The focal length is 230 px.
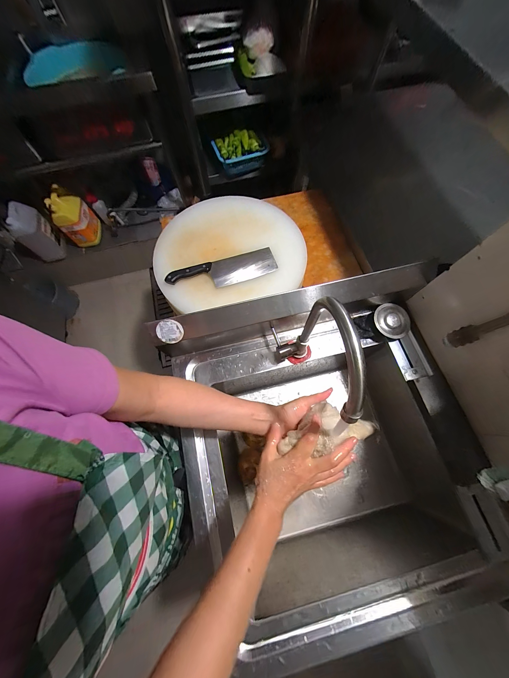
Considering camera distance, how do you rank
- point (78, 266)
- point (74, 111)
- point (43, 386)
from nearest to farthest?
point (43, 386)
point (74, 111)
point (78, 266)

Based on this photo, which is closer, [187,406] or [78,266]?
[187,406]

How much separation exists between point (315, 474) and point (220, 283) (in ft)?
1.480

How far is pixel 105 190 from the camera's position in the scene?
127.5 cm

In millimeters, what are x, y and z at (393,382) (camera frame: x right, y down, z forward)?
(386, 121, 632)

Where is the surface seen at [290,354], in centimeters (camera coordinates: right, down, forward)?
(7.7, 3.3, 49.1)

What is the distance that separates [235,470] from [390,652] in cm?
131.0

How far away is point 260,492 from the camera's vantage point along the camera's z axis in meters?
0.323

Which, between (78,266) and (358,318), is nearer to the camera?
(358,318)

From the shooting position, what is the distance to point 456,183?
1043 mm

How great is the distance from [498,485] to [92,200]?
64.85 inches

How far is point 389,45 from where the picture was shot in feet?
2.208

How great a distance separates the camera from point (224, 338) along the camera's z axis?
0.520 m

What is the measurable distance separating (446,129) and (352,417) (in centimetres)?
128.8

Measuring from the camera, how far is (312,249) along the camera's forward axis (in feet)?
2.318

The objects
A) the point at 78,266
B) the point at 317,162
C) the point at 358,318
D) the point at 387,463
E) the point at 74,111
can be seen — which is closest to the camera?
the point at 358,318

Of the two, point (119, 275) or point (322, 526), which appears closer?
point (322, 526)

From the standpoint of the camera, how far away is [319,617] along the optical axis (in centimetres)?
37.3

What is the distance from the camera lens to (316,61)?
684 millimetres

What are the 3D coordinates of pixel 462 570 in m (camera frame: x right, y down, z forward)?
(0.351, 0.392, 0.385)

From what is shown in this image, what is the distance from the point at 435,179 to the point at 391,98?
1.483 feet

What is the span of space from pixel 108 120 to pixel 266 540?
112.8cm

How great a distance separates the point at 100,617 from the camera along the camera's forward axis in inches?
6.91
